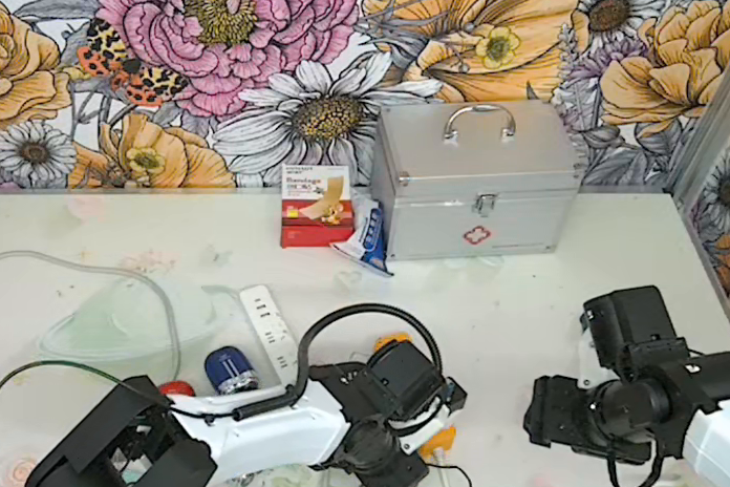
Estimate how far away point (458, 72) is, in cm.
111.4
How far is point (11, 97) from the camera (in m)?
1.141
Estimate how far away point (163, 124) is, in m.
1.180
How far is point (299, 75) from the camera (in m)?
1.115
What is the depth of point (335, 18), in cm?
104.3
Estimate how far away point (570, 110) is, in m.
1.163
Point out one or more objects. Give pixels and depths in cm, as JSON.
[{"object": "silver metal case", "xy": [490, 175], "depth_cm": 104.9}]
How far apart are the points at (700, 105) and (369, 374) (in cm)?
73.8
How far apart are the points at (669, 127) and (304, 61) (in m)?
0.562
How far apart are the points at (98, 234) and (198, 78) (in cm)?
28.4
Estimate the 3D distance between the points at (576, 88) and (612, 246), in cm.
23.8
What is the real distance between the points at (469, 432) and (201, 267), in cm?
43.7
